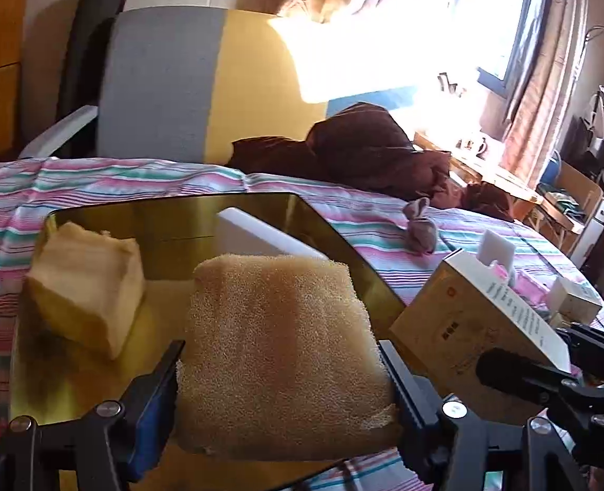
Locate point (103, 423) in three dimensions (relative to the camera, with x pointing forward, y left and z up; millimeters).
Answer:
(61, 49, -45)

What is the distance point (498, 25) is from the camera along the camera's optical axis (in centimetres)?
126.3

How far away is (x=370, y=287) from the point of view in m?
0.268

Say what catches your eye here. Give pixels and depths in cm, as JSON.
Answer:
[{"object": "gold mirrored tray", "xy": [40, 374], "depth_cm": 15.3}, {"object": "tan sponge", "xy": [282, 341], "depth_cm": 9.7}, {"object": "white block", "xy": [254, 231], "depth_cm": 24.5}]

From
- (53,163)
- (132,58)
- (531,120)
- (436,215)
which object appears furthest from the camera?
(531,120)

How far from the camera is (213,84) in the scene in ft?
2.868

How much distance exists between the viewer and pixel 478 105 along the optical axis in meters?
1.435

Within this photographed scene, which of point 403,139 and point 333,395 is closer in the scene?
point 333,395

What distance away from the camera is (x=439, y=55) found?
1.161 meters

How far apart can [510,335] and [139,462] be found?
0.535ft

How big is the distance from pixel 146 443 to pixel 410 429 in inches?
2.75

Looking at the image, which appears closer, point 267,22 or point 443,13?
point 267,22

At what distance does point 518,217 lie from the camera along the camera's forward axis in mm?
1270

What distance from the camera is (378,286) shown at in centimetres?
25.9

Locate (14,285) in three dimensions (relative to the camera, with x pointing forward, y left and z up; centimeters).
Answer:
(21.0, 26.6, -3.5)

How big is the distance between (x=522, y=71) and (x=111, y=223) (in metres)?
1.967

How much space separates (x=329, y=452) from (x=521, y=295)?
1.637 feet

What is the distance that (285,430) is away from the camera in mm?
78
